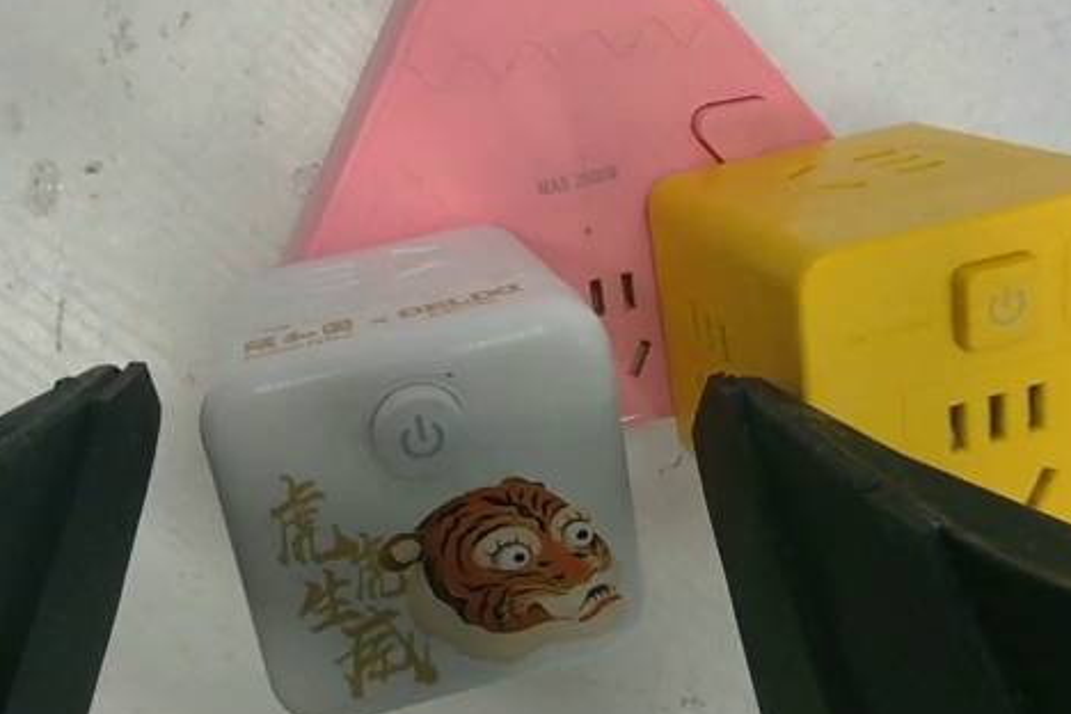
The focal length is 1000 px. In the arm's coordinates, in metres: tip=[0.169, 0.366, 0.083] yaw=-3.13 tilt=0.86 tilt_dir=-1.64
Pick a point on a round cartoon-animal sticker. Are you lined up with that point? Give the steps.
Round cartoon-animal sticker: at (509, 564)
Going straight down, the gripper lands at: (423, 387)
Error right in the picture ≈ 0.011 m
Error up in the picture ≈ -0.023 m
Picture right, in the arm's axes = (cos(yaw), sin(yaw)) = (cos(-3.13), sin(-3.13)) = (-1.000, -0.012)
Picture up, in the arm's axes = (-sin(yaw), cos(yaw)) = (0.012, -1.000)
Move = error right · picture right + error up · picture up = 0.011 · (-1.000, -0.012) + (-0.023) · (0.012, -1.000) = (-0.011, 0.023) m
New position = tip + move = (0.169, 0.366) + (-0.011, 0.023) = (0.158, 0.389) m
Length of the move = √((-0.011)² + 0.023²) = 0.025 m
Lined up (within 0.02 m)? 0.025 ≥ 0.02, so no
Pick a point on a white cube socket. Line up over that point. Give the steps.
White cube socket: at (413, 440)
Going straight down, the gripper lands at: (423, 387)
Error right in the picture ≈ -0.003 m
Error up in the picture ≈ -0.005 m
Picture right, in the arm's axes = (cos(yaw), sin(yaw)) = (cos(-3.13), sin(-3.13)) = (-1.000, -0.012)
Picture up, in the arm's axes = (-sin(yaw), cos(yaw)) = (0.012, -1.000)
Move = error right · picture right + error up · picture up = -0.003 · (-1.000, -0.012) + (-0.005) · (0.012, -1.000) = (0.003, 0.005) m
New position = tip + move = (0.169, 0.366) + (0.003, 0.005) = (0.172, 0.371) m
Length of the move = √(0.003² + 0.005²) = 0.006 m
Lined up before moving (within 0.02 m)? 0.006 < 0.02, so yes
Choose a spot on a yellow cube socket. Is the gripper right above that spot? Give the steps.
Yellow cube socket: at (911, 268)
Going straight down, the gripper lands at: (423, 387)
Error right in the picture ≈ 0.066 m
Error up in the picture ≈ 0.018 m
Picture right, in the arm's axes = (cos(yaw), sin(yaw)) = (cos(-3.13), sin(-3.13)) = (-1.000, -0.012)
Picture up, in the arm's axes = (-sin(yaw), cos(yaw)) = (0.012, -1.000)
Move = error right · picture right + error up · picture up = 0.066 · (-1.000, -0.012) + 0.018 · (0.012, -1.000) = (-0.066, -0.019) m
New position = tip + move = (0.169, 0.366) + (-0.066, -0.019) = (0.103, 0.347) m
Length of the move = √((-0.066)² + (-0.019)²) = 0.069 m
Lined up (within 0.02 m)? 0.069 ≥ 0.02, so no
